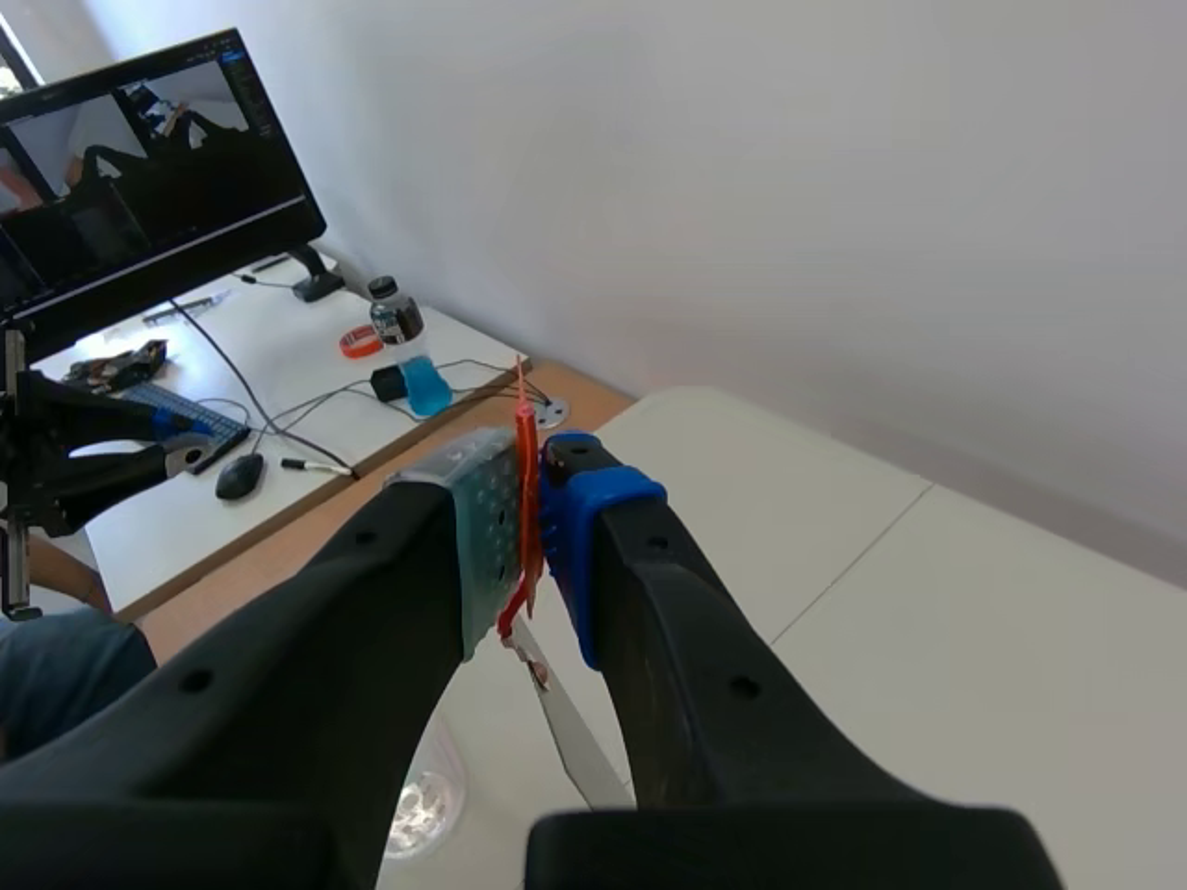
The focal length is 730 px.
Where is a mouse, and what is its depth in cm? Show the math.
Pixel: (242, 473)
Edge pixels: (218, 495), (263, 459)
Size in pixels = √((263 − 218)² + (495 − 459)²) = 58 px
Real size ≈ 8.3 cm
Depth = focal length × real size ÷ size in pixels = 730 × 8.3 ÷ 58 = 104.5 cm
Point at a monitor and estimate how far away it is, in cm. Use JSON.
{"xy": [151, 171], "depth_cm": 123.7}
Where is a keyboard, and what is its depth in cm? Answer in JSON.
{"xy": [229, 431], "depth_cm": 122.5}
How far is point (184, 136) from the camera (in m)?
1.247
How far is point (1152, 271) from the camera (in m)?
0.486
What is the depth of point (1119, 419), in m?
0.559
